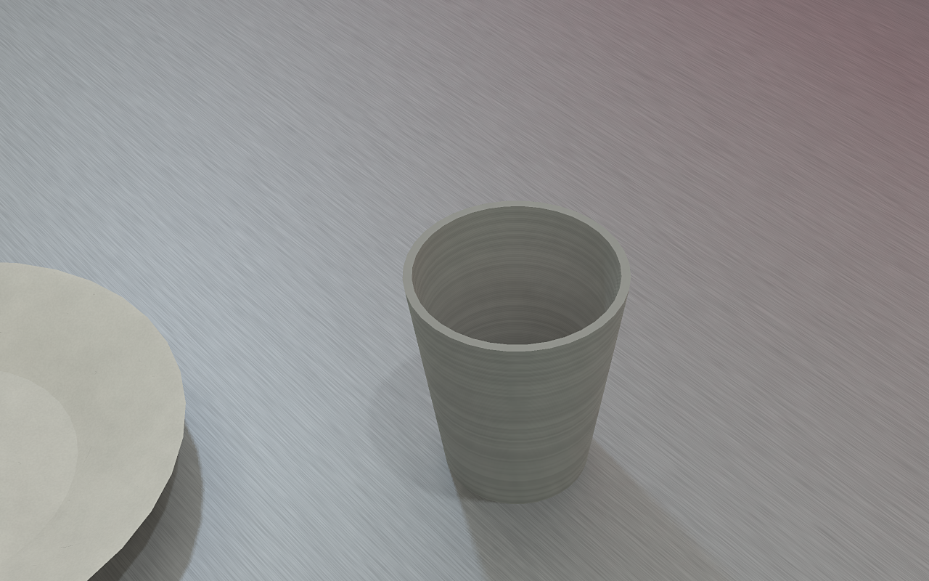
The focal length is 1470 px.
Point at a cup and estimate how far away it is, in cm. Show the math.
Position in the image: (512, 297)
Endpoints: (498, 202), (568, 486)
Size in the image = √((568 − 498)² + (486 − 202)²) = 292 px
Real size ≈ 10.2 cm
Depth = focal length × real size ÷ size in the image = 1470 × 10.2 ÷ 292 = 51.3 cm
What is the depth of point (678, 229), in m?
0.620
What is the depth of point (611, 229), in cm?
62.1
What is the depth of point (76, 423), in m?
0.539
